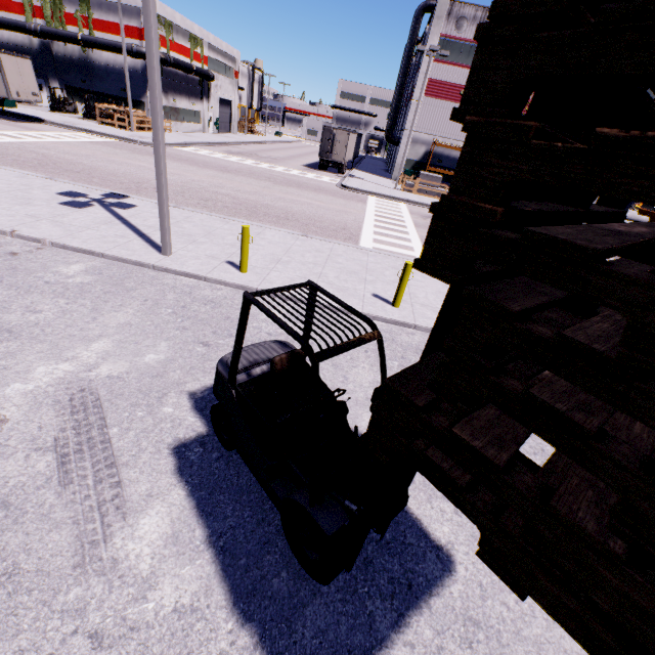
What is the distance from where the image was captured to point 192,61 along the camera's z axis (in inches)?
1555

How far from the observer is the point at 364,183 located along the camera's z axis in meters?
29.1

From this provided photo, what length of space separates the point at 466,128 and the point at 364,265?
32.8 feet

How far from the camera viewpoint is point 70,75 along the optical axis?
114 feet

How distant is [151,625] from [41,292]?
6.37 m

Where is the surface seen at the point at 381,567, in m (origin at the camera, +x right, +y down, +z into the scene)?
(0.55, 2.47, 3.37)

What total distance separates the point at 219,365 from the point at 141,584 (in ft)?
6.77

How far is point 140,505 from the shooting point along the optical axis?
3453mm

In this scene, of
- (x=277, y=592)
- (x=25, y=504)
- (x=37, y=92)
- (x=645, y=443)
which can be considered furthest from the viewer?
(x=37, y=92)

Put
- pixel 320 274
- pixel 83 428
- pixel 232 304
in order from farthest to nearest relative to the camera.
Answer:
pixel 320 274 > pixel 232 304 > pixel 83 428

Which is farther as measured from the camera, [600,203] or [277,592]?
[277,592]

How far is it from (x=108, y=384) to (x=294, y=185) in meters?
21.2

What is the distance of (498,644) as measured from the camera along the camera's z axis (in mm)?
3004

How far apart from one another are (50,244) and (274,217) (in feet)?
28.0

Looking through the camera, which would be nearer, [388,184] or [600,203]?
[600,203]

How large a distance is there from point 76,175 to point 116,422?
15.7m

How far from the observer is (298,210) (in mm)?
16812

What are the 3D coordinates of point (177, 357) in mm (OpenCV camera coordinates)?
(-2518, 507, 5500)

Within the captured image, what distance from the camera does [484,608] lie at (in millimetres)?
3225

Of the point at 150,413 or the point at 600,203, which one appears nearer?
the point at 600,203

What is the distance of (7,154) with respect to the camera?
15.7 m

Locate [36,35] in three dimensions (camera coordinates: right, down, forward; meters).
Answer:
(-28.64, -28.75, 32.22)

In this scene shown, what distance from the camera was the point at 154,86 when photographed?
21.8ft
